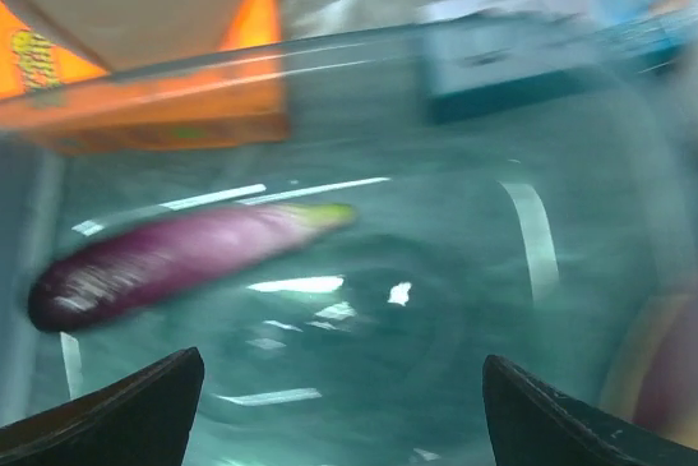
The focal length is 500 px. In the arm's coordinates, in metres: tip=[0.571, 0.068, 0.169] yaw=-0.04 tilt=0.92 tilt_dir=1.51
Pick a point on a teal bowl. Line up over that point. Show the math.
Teal bowl: pixel (567, 289)
Going straight down, the gripper lands at: (344, 344)
Offset right in the image ≈ 0.130 m
Offset up in the image ≈ 0.034 m
Image right, in the arm's axes = (cos(yaw), sin(yaw)) = (cos(-0.04), sin(-0.04)) = (0.999, -0.040)
Image up, in the arm's axes = (-sin(yaw), cos(yaw)) = (0.040, 0.999)
Move = offset right × image right + offset up × image up = 0.130 × (0.999, -0.040) + 0.034 × (0.040, 0.999) = (0.131, 0.029) m
Target = tip + move = (0.571, 0.068) + (0.131, 0.029) = (0.702, 0.097) m
Distance to move = √(0.131² + 0.029²) = 0.134 m
Lined up already (within 0.02 m)? 0.134 ≥ 0.02, so no
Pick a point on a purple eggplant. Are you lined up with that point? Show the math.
Purple eggplant: pixel (171, 257)
Going straight down, the gripper lands at: (344, 344)
Offset right in the image ≈ -0.090 m
Offset up in the image ≈ 0.044 m
Image right, in the arm's axes = (cos(yaw), sin(yaw)) = (cos(-0.04), sin(-0.04)) = (0.999, -0.040)
Image up, in the arm's axes = (-sin(yaw), cos(yaw)) = (0.040, 0.999)
Move = offset right × image right + offset up × image up = -0.090 × (0.999, -0.040) + 0.044 × (0.040, 0.999) = (-0.088, 0.048) m
Target = tip + move = (0.571, 0.068) + (-0.088, 0.048) = (0.483, 0.116) m
Distance to move = √((-0.088)² + 0.048²) = 0.100 m
Lined up (within 0.02 m)? 0.100 ≥ 0.02, so no
